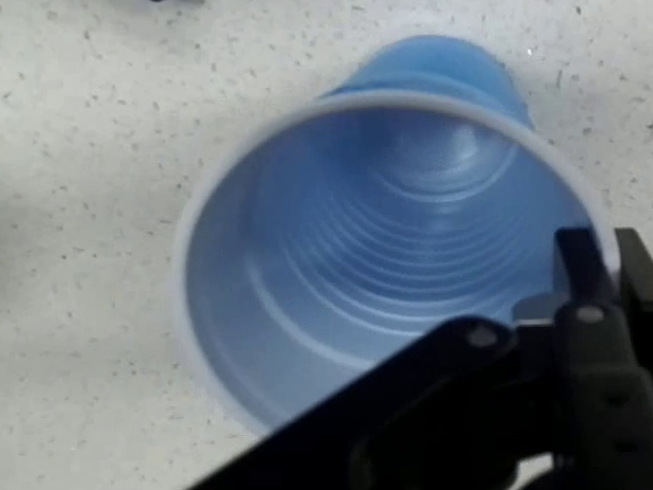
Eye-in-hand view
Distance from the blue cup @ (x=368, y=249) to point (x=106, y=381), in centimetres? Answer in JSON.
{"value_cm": 20.0}

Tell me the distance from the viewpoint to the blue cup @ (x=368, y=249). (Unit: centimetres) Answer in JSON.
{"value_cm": 23.0}

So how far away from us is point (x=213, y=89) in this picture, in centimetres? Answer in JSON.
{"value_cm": 29.0}

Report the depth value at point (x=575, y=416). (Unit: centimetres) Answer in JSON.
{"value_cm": 9.4}

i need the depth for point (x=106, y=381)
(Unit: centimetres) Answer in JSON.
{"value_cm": 38.5}

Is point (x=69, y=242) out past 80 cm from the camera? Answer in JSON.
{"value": false}

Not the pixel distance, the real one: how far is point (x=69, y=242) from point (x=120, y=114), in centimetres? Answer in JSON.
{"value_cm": 6.8}

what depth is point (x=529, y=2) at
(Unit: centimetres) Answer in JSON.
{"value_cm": 24.1}

